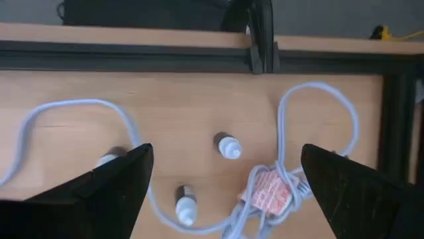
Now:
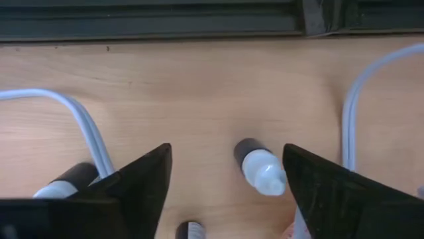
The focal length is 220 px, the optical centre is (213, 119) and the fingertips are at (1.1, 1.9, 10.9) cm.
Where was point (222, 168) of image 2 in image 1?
[205, 150]
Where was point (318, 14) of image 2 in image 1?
[259, 63]
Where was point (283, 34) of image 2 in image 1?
[241, 72]
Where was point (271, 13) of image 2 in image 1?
[234, 60]
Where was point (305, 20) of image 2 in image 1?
[252, 66]
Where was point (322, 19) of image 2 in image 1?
[262, 66]
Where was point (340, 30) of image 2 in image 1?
[273, 71]
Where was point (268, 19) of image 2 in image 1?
[232, 63]
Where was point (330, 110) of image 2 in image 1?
[270, 115]
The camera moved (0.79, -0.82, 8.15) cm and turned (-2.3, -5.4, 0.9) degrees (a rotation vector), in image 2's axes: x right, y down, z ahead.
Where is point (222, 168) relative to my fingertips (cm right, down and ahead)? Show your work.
In image 1: (205, 150)
Lens distortion: small
Without the rotation = (205, 150) rotated by (2.3, 5.4, -0.9) degrees = (226, 141)
Parallax in y = 141 - 168 = -27 px
Pixels from centre = 141 - 119 = 22 px
Depth = (focal length · move down - pixels from centre · move ahead) / parallax = (220 · (-0.82) - 22 · 8.15) / (-27) = (-180.4 - 179.3) / (-27) = -359.7 / (-27) = 13.3 cm
Right of the camera = (x - centre x) · depth / focal length = (222 - 213) · 13.3 / 220 = 0.5 cm
Down from the camera = (y - centre y) · depth / focal length = (168 - 119) · 13.3 / 220 = 3.0 cm
Offset = (right, down, depth) - fingertips = (0.5, 3.0, 13.3) - (1.1, 1.9, 10.9) = (-0.6, 1.1, 2.4) cm
Between the fingers? no
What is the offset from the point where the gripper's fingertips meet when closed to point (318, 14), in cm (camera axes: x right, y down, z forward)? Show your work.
In image 1: (259, 63)
Lens distortion: small
Without the rotation = (259, 63) rotated by (2.3, 5.4, -0.9) degrees = (281, 51)
Parallax in x = 281 - 318 = -37 px
Pixels from centre = 281 - 213 = 68 px
Depth = (focal length · move right - pixels from centre · move ahead) / parallax = (220 · 0.79 - 68 · 8.15) / (-37) = (173.8 - 554.2) / (-37) = -380.4 / (-37) = 10.3 cm
Right of the camera = (x - centre x) · depth / focal length = (318 - 213) · 10.3 / 220 = 4.9 cm
Down from the camera = (y - centre y) · depth / focal length = (14 - 119) · 10.3 / 220 = -4.9 cm
Offset = (right, down, depth) - fingertips = (4.9, -4.9, 10.3) - (1.1, 1.9, 10.9) = (3.8, -6.8, -0.6) cm
Between the fingers? no
